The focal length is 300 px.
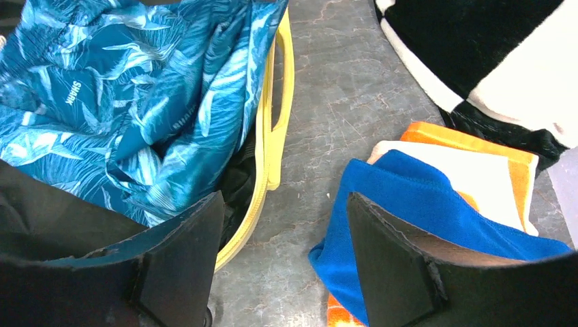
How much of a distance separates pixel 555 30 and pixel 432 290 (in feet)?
1.035

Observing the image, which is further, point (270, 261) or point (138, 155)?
point (270, 261)

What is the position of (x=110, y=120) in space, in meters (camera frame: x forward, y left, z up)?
(0.304, 0.184, 0.046)

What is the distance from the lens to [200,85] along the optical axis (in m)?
0.221

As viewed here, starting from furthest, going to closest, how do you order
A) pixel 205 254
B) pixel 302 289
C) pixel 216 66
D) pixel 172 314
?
pixel 302 289
pixel 216 66
pixel 205 254
pixel 172 314

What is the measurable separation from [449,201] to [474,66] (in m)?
0.165

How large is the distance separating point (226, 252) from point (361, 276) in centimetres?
9.8

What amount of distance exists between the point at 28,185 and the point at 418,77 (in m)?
0.462

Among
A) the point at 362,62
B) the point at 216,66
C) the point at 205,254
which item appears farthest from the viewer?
the point at 362,62

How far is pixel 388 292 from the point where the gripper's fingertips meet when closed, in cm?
7.1

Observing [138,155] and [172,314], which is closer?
[172,314]

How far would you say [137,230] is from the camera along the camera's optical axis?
0.280 metres

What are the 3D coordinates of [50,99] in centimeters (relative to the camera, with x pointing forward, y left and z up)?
(30.1, 24.5, 6.8)

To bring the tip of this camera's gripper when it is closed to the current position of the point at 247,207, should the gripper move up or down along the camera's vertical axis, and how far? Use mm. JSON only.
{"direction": "down", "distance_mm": 23}

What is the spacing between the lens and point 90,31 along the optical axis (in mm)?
319

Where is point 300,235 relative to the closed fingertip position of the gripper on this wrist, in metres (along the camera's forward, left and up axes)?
(0.161, -0.016, -0.058)

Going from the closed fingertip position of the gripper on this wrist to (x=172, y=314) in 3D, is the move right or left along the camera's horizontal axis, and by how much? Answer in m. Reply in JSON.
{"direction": "left", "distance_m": 0.031}

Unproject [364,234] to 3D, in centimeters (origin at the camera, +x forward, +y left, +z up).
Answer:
(11.7, -3.1, -2.8)

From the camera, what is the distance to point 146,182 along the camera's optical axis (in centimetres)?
22.8

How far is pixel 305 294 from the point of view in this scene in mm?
289

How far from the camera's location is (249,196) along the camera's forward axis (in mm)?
279

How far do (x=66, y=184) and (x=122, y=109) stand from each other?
89 millimetres

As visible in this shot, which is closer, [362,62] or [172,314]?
[172,314]

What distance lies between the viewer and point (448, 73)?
1.160 ft

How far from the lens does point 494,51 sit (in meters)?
0.297

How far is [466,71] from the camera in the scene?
1.088ft

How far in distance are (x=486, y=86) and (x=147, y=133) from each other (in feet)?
1.119
